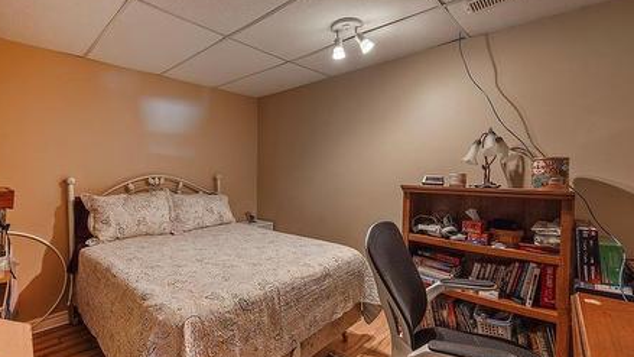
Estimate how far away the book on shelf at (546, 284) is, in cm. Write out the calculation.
Edge pixels: (546, 265), (546, 308)
Actual size ≈ 23.5 cm
Apparent size = 308 − 265 = 43 px
Focal length ≈ 290 px
Depth = focal length × actual size ÷ apparent size = 290 × 23.5 ÷ 43 = 158.5 cm
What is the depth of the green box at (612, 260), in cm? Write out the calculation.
Edge pixels: (608, 237), (608, 285)
Actual size ≈ 23.1 cm
Apparent size = 285 − 237 = 48 px
Depth = focal length × actual size ÷ apparent size = 290 × 23.1 ÷ 48 = 139.6 cm
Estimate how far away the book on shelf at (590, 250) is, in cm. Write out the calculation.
Edge pixels: (585, 224), (589, 284)
Actual size ≈ 29.8 cm
Apparent size = √((589 − 585)² + (284 − 224)²) = 60 px
Depth = focal length × actual size ÷ apparent size = 290 × 29.8 ÷ 60 = 144.0 cm
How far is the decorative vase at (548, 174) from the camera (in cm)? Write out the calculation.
Edge pixels: (530, 171), (569, 171)
Actual size ≈ 21.4 cm
Apparent size = 569 − 530 = 39 px
Depth = focal length × actual size ÷ apparent size = 290 × 21.4 ÷ 39 = 159.1 cm
